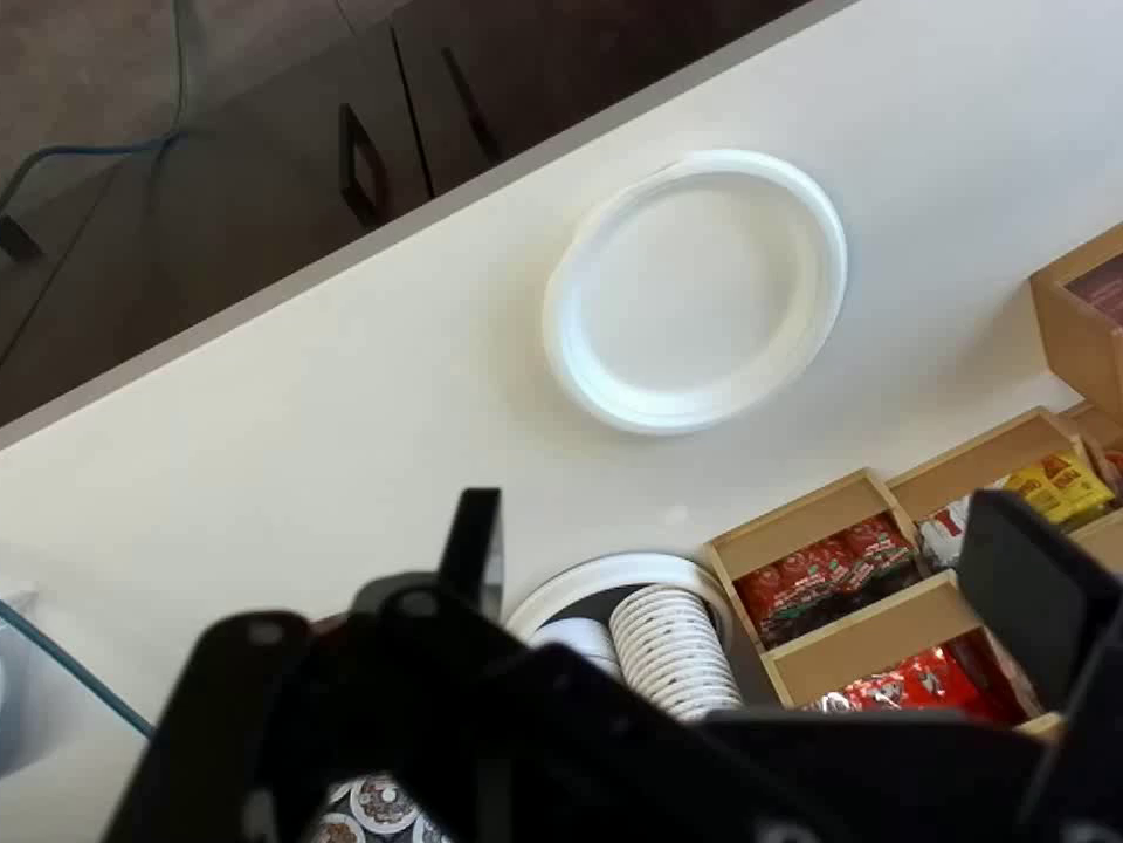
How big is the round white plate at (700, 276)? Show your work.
Physical size ≈ 22.1 cm
Edges: (554, 373), (835, 215)
Size in the image = √((835 − 554)² + (373 − 215)²) = 322 px
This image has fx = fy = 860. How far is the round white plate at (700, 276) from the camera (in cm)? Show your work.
Depth = focal length × physical size ÷ size in the image = 860 × 22.1 ÷ 322 = 59.0 cm
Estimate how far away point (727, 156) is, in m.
0.552
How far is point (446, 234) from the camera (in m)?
0.556
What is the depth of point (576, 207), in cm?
56.4
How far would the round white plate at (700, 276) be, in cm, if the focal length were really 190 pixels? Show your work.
Depth = focal length × physical size ÷ size in the image = 190 × 22.1 ÷ 322 = 13.0 cm
